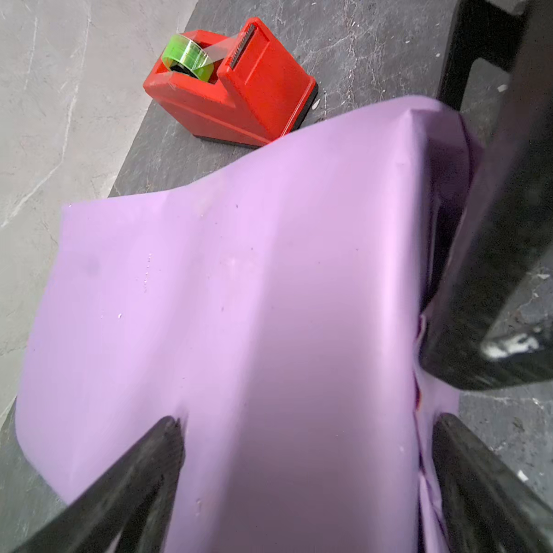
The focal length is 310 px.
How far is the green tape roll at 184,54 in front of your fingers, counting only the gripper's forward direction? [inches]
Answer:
9.0 in.
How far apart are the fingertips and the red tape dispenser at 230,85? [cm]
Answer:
Distance is 20.4 cm.
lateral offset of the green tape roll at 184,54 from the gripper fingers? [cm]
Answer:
About 9.5 cm left.
